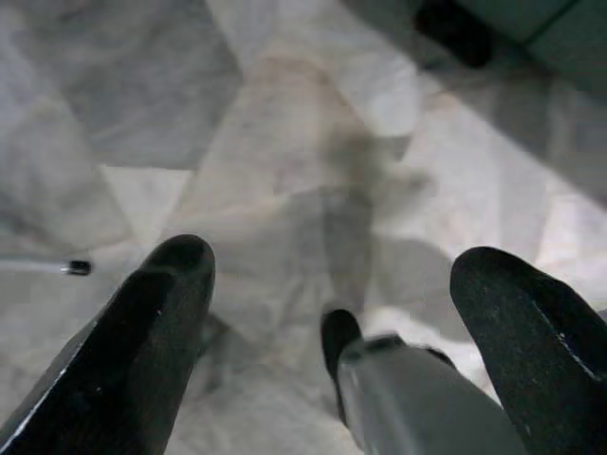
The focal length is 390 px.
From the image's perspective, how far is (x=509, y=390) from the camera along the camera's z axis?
0.265 ft

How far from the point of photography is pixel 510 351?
7.8 cm

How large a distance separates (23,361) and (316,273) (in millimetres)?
512

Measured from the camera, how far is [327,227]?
651 millimetres

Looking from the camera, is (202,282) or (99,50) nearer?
(202,282)

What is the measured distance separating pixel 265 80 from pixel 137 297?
2.155 ft

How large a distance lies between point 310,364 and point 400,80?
51.0cm

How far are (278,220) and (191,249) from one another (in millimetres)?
561

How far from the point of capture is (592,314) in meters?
0.070

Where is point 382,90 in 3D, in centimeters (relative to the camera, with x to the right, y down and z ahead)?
(13.0, -24.0, 66.8)

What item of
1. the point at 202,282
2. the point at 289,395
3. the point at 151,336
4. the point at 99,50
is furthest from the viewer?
the point at 99,50

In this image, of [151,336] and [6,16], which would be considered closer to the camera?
[151,336]

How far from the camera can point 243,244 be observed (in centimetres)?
65.0

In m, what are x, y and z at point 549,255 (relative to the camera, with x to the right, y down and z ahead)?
(0.408, 0.045, 0.650)

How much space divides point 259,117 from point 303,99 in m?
0.081

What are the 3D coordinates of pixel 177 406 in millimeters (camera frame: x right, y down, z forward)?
(-27, 36, 79)

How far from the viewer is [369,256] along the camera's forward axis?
2.129 feet

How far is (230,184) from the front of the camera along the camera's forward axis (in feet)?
2.151

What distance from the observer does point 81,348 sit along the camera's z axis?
0.059m

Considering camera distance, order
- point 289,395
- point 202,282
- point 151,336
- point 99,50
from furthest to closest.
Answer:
point 99,50, point 289,395, point 202,282, point 151,336

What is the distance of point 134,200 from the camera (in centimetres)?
65.8

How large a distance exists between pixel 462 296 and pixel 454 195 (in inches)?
23.65

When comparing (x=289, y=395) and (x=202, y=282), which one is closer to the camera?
(x=202, y=282)
